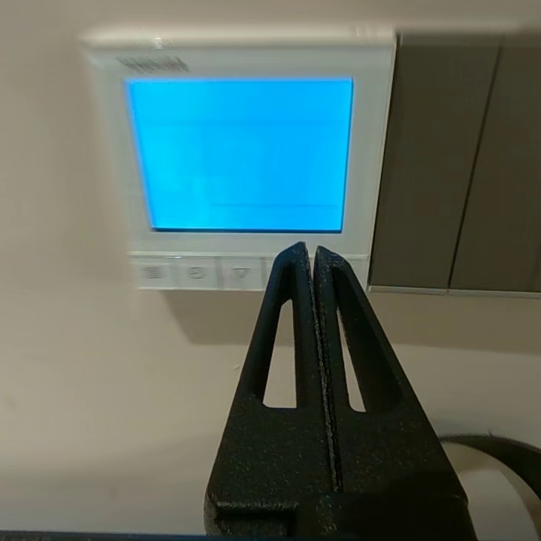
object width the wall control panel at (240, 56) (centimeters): 8.4
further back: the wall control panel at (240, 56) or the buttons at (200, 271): buttons
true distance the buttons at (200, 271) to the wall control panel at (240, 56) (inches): 3.0
